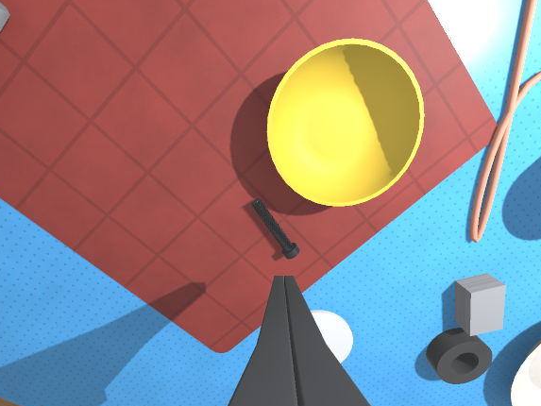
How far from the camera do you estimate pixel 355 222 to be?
0.230 metres

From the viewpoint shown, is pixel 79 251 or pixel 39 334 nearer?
pixel 79 251

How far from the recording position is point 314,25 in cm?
18.4

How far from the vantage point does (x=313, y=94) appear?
0.629ft

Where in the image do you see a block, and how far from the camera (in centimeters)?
[480, 304], 23.8 centimeters

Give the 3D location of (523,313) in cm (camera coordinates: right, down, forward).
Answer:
(28.9, 12.7, 27.0)

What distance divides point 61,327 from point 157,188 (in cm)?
18.4

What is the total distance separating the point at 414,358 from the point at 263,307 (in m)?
0.196

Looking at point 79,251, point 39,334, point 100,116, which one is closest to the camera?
point 100,116

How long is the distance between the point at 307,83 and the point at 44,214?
0.245 metres

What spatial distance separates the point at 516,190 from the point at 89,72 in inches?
14.90

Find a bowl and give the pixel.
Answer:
[346, 122]

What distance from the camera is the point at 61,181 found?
21.0 cm

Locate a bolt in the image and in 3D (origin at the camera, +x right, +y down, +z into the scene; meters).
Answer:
(274,227), at (0.004, 0.021, 0.215)

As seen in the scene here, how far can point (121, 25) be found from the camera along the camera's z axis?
0.591ft

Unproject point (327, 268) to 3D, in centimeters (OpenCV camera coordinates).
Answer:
(5.7, 6.6, 24.3)

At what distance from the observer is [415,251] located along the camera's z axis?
242mm

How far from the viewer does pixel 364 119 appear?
0.200 metres

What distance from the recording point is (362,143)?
0.205 m
